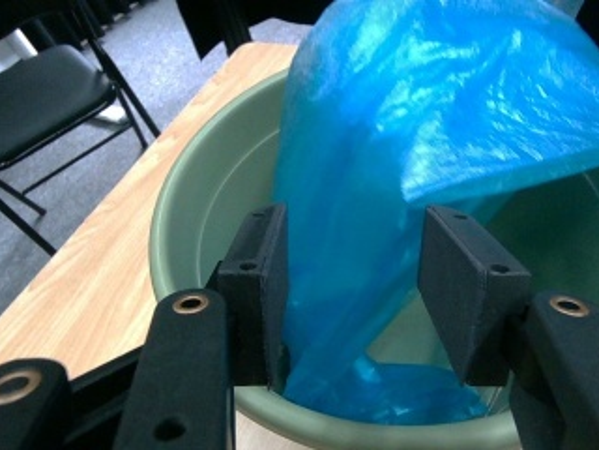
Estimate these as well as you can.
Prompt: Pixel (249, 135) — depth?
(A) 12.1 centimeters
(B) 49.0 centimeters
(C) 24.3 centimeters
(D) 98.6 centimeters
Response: C

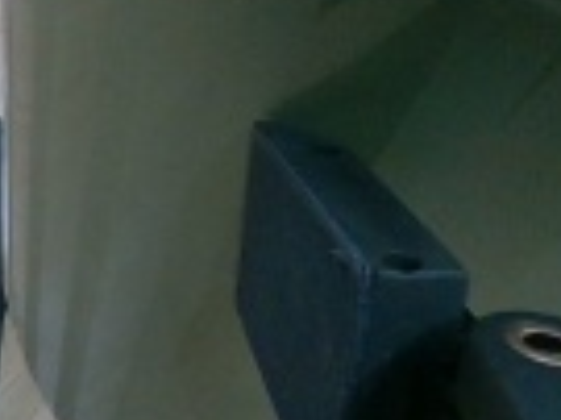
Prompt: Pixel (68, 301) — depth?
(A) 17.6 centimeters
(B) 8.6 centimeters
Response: A

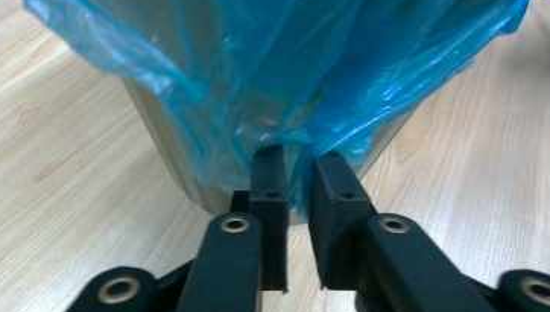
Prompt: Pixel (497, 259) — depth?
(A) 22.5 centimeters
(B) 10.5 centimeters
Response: A

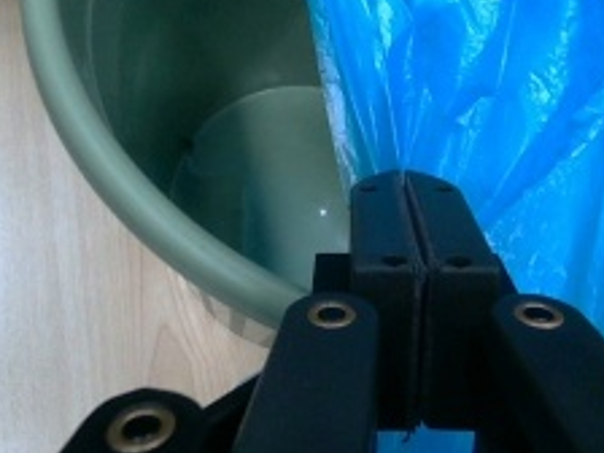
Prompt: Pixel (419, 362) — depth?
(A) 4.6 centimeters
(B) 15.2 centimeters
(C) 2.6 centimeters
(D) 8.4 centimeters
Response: D

